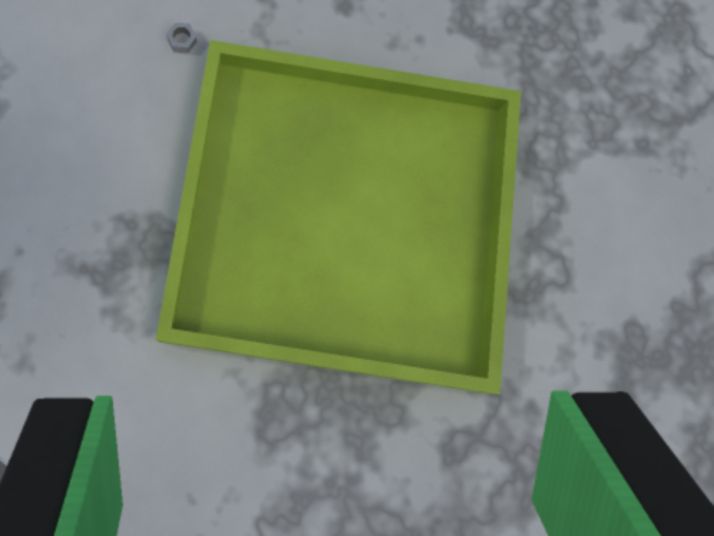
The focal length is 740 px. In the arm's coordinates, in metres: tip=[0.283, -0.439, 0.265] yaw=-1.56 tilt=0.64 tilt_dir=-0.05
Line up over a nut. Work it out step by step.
Nut: at (178, 30)
Where the gripper would land, going straight down: (246, 399)
Offset right in the picture ≈ -0.033 m
Offset up in the picture ≈ 0.176 m
Picture right, in the arm's axes = (cos(yaw), sin(yaw)) = (cos(-1.56), sin(-1.56)) = (0.011, -1.000)
Picture up, in the arm's axes = (-sin(yaw), cos(yaw)) = (1.000, 0.011)
Move = offset right × picture right + offset up × picture up = -0.033 × (0.011, -1.000) + 0.176 × (1.000, 0.011) = (0.176, 0.035) m
Goal = tip + move = (0.283, -0.439) + (0.176, 0.035) = (0.459, -0.404) m
Length of the move = √(0.176² + 0.035²) = 0.179 m
Already lined up (within 0.02 m)? 0.179 ≥ 0.02, so no
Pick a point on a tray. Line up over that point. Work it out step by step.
Tray: at (346, 219)
Where the gripper would land, going straight down: (246, 399)
Offset right in the picture ≈ 0.047 m
Offset up in the picture ≈ 0.081 m
Picture right, in the arm's axes = (cos(yaw), sin(yaw)) = (cos(-1.56), sin(-1.56)) = (0.011, -1.000)
Picture up, in the arm's axes = (-sin(yaw), cos(yaw)) = (1.000, 0.011)
Move = offset right × picture right + offset up × picture up = 0.047 × (0.011, -1.000) + 0.081 × (1.000, 0.011) = (0.082, -0.046) m
Goal = tip + move = (0.283, -0.439) + (0.082, -0.046) = (0.365, -0.485) m
Length of the move = √(0.082² + (-0.046)²) = 0.094 m
Already lined up (within 0.02 m)? 0.094 ≥ 0.02, so no
